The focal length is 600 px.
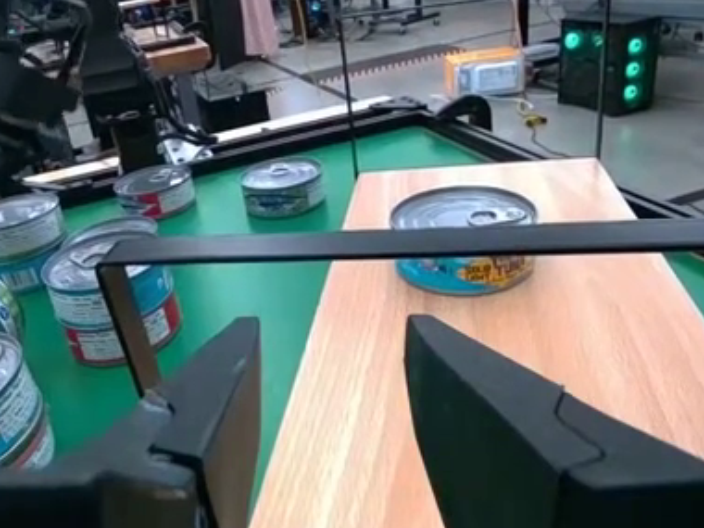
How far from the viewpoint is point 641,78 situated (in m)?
3.61

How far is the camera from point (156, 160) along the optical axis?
0.70 metres

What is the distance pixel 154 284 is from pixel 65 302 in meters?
0.06

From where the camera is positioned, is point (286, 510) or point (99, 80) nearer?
point (286, 510)

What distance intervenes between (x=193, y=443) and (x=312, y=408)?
22.6cm

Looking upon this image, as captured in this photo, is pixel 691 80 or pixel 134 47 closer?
pixel 134 47

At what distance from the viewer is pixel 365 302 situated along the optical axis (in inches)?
14.07

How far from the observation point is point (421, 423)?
0.329ft

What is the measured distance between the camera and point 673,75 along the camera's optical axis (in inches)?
169.44

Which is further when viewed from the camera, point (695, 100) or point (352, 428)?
point (695, 100)

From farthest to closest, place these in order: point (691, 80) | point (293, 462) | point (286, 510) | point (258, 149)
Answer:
point (691, 80) > point (258, 149) > point (293, 462) > point (286, 510)

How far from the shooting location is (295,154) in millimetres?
792

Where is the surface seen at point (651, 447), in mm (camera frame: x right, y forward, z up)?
(30, 67, -19)

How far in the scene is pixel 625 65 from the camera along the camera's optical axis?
3583mm

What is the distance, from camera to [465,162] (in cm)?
68.1

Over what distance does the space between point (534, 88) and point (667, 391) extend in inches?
164.63

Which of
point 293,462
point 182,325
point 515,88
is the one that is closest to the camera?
point 293,462

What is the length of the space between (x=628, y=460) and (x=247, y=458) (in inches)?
1.84

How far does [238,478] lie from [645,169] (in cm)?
329.1

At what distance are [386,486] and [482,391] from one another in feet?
0.58

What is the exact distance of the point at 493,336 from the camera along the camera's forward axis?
1.046 ft

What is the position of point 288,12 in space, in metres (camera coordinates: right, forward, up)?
(-0.543, 4.985, 2.128)

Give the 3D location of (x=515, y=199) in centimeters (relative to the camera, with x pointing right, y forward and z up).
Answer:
(9.8, 38.0, 4.0)
